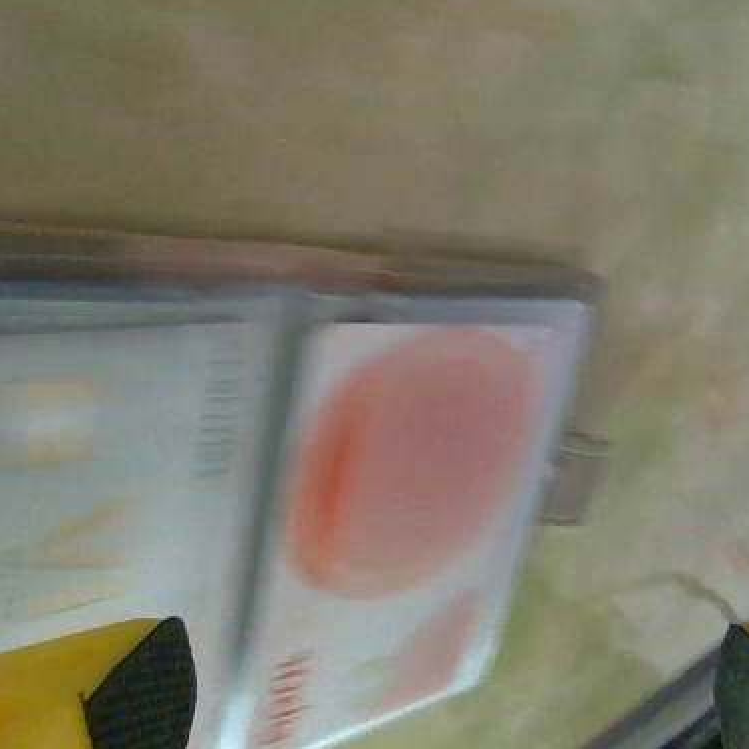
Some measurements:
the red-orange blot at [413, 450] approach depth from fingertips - 4.5 cm.
